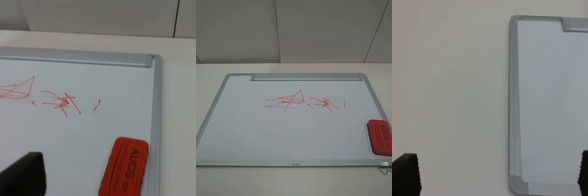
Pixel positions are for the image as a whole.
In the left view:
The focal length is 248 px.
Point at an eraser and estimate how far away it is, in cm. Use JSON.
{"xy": [124, 167], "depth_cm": 38.1}
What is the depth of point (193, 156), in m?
0.414
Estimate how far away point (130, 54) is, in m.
0.605
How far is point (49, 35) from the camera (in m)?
0.682
